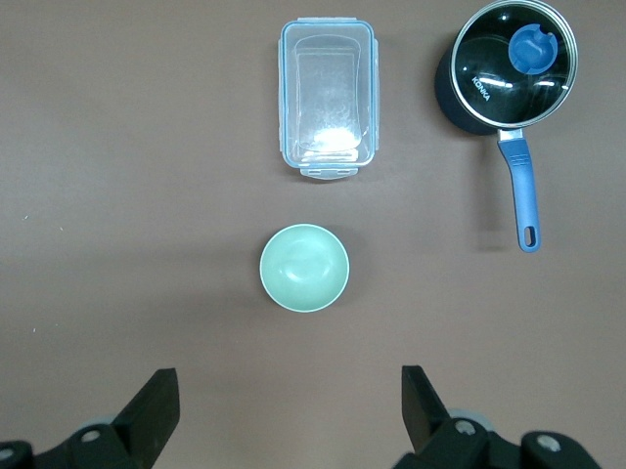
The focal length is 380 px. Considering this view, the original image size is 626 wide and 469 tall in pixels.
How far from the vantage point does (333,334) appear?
629 millimetres

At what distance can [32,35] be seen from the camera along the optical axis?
0.58 m

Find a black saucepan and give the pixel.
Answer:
[509,63]

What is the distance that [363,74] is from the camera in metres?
0.55

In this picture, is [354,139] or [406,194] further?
[406,194]

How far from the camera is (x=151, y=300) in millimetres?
622

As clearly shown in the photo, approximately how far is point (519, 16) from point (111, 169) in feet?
2.11

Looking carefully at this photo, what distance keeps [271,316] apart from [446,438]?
0.54 metres

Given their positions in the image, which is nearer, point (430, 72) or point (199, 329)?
point (430, 72)

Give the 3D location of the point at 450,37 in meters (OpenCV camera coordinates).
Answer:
(0.209, -0.308, 0.581)

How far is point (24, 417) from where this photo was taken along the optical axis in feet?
2.10

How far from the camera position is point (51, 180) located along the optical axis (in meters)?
0.60

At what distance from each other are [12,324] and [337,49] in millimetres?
685

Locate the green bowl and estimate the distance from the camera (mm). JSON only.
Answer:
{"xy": [304, 267], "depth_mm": 614}

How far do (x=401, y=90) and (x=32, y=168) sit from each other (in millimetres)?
599

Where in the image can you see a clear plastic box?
(327,99)

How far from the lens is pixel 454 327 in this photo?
2.056ft

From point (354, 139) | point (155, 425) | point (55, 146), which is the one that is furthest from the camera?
point (55, 146)

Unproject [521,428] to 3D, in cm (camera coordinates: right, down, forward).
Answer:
(35.5, 33.1, 64.5)

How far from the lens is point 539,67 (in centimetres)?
46.6
